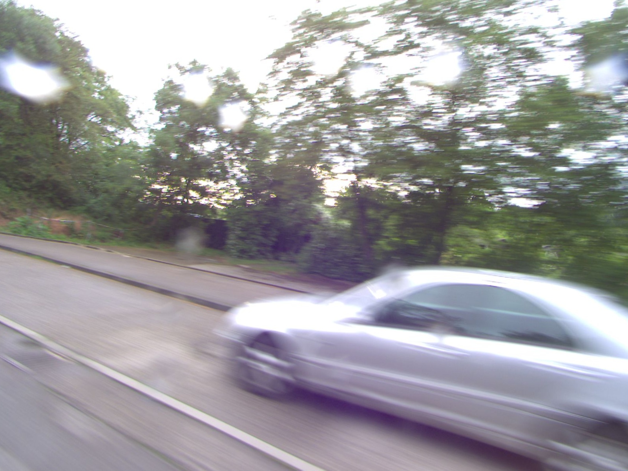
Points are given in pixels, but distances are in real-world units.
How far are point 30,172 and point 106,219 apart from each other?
437cm

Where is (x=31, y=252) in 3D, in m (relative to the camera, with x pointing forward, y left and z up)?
(11.13, 8.18, -0.48)

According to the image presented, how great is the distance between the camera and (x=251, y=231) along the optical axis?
2063 cm

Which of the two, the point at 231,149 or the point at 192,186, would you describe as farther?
the point at 192,186

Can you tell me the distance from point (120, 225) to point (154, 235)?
268cm

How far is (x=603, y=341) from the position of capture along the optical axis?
8.71ft

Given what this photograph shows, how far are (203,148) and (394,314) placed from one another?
24364mm

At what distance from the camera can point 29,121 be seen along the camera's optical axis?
71.3 feet

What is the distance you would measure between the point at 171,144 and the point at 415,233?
11.7 metres

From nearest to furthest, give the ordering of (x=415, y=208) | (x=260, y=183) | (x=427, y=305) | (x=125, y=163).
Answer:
(x=427, y=305) < (x=415, y=208) < (x=260, y=183) < (x=125, y=163)

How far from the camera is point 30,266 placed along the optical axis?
9.41 metres

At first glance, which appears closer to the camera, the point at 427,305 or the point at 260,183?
the point at 427,305

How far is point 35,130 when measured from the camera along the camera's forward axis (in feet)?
65.3

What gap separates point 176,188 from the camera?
2727 centimetres

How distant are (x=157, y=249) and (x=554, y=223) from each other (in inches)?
750

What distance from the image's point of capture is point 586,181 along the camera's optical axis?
12.7 meters

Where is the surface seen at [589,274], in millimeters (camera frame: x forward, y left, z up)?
(12510, -8839, -1206)

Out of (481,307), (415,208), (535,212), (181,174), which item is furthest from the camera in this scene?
(181,174)

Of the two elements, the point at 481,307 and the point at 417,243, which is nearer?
the point at 481,307

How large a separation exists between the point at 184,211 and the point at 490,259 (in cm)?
1825

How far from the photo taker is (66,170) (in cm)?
1986

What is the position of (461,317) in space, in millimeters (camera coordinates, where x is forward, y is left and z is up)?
(3043, -1158, -623)

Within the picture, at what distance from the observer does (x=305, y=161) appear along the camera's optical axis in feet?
41.4
